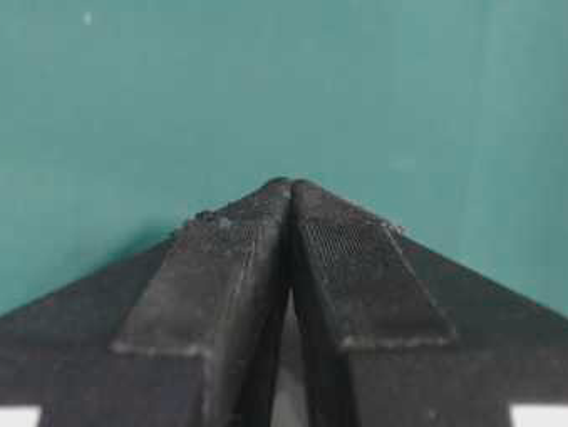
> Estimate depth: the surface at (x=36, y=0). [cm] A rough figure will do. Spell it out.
forty-one centimetres
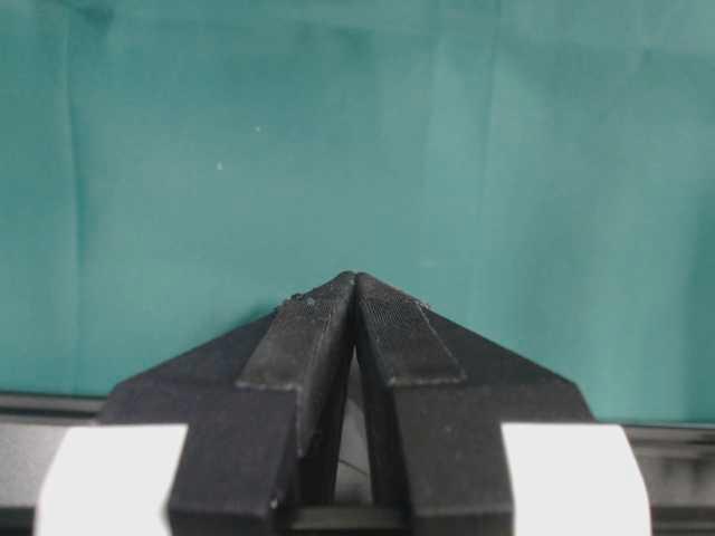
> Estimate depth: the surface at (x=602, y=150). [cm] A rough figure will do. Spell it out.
forty-four centimetres
